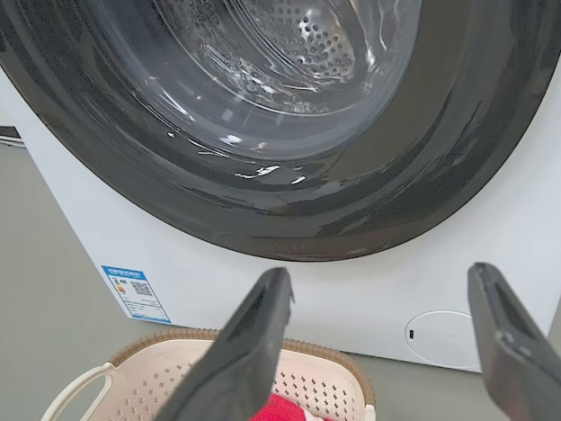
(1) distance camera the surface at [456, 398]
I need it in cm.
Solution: 48.5 centimetres
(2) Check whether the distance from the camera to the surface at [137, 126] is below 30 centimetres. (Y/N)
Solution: N
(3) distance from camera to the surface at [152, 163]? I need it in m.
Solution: 0.452 metres
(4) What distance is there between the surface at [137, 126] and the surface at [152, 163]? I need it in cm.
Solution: 3.7 centimetres
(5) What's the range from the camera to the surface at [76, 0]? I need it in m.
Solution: 0.409 metres
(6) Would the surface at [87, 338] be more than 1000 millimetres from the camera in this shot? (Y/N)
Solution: N
